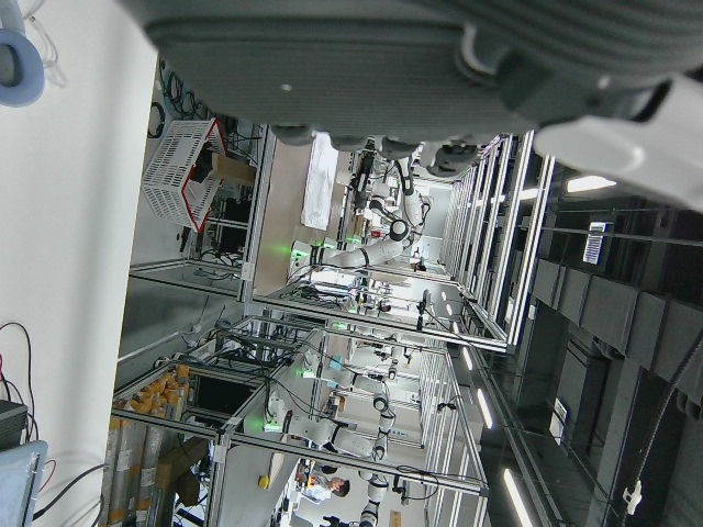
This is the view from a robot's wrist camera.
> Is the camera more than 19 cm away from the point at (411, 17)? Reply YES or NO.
NO
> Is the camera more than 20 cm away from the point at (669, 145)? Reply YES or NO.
NO
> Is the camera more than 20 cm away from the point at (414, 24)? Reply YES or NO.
NO
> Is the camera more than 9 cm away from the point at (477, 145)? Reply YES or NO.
YES
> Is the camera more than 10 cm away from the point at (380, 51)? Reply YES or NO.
NO
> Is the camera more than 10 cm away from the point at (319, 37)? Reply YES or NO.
NO
